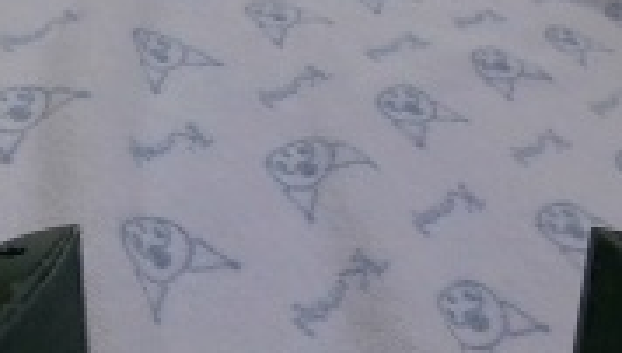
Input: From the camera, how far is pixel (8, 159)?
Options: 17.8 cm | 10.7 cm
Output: 17.8 cm
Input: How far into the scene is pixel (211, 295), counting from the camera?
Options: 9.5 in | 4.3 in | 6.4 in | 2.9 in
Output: 6.4 in
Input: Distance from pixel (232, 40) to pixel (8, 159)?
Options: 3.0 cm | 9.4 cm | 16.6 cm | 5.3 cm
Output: 9.4 cm
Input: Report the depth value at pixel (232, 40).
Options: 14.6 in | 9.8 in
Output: 9.8 in
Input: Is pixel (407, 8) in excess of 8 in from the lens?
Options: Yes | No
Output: Yes
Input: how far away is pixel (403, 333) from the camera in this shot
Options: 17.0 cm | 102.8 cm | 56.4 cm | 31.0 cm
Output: 17.0 cm
